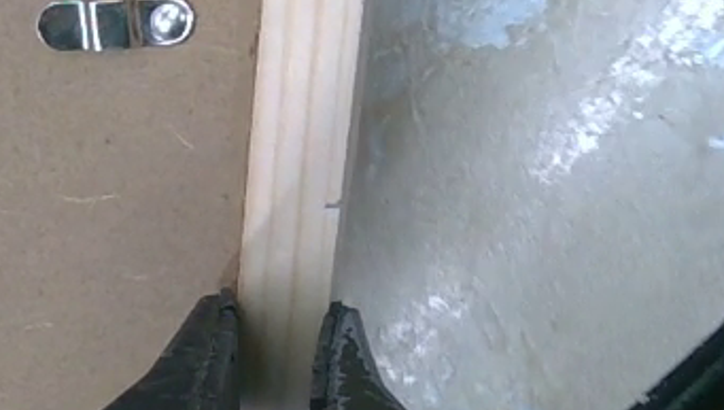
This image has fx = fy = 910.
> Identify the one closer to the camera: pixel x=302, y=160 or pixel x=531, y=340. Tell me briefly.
pixel x=302, y=160
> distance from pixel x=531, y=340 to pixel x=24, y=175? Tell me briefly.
Around 10.5 cm, point to point.
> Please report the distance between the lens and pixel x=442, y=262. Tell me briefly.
Close to 18.4 cm.
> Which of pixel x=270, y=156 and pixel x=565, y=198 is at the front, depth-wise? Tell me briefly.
Pixel x=270, y=156 is nearer.
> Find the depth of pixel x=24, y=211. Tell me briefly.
Somewhere near 16.9 cm.
